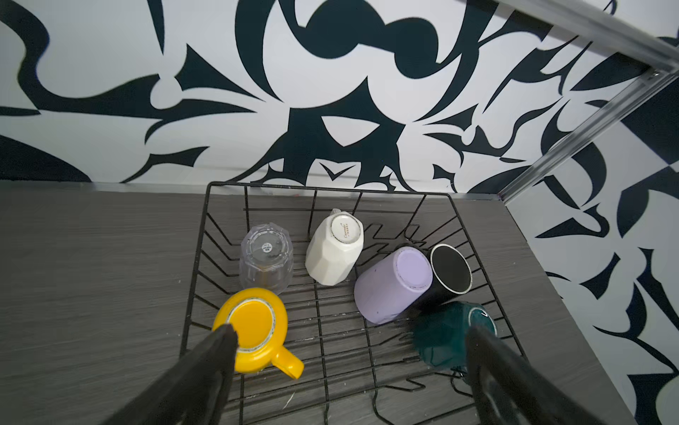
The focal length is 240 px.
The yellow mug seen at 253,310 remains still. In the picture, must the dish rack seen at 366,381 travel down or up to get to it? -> Up.
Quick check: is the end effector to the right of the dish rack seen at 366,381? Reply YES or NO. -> NO.
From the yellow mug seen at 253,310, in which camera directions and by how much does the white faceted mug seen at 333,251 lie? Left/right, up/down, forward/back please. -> Right 8.5 cm; up 4.9 cm; forward 6.7 cm.
